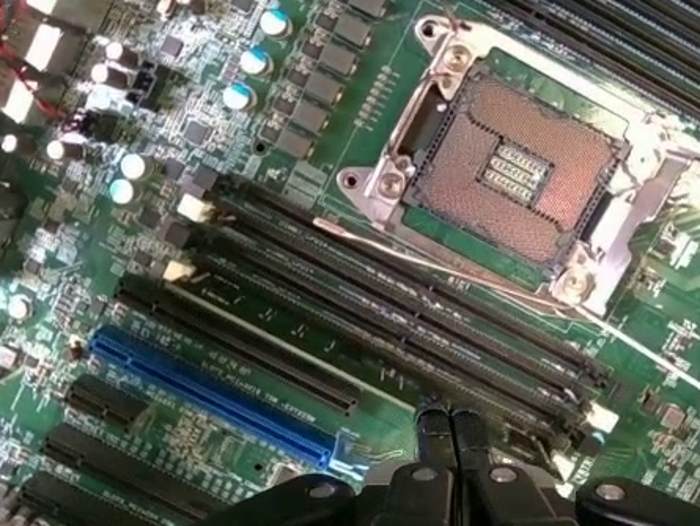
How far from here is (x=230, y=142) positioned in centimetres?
21.1

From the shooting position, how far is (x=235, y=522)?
0.307 ft

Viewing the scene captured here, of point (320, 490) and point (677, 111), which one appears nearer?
point (320, 490)

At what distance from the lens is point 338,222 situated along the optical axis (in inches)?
8.33

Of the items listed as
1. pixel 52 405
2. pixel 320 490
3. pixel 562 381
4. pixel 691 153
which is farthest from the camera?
pixel 52 405

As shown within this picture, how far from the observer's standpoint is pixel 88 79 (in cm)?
21.2

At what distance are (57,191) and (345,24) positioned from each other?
11.4 cm

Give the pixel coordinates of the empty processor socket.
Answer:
[508, 169]

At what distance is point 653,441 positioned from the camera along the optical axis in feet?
0.70

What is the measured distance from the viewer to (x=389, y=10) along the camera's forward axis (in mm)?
200

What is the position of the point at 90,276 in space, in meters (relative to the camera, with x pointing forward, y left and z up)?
(0.223, 0.090, -0.004)

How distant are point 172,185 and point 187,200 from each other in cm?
2.3

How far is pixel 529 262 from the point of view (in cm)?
20.4

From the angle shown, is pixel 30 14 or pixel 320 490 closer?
pixel 320 490

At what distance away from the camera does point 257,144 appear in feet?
0.69

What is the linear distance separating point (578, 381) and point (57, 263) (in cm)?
18.6

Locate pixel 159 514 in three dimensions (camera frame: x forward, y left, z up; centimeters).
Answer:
(23.3, 6.9, -9.1)
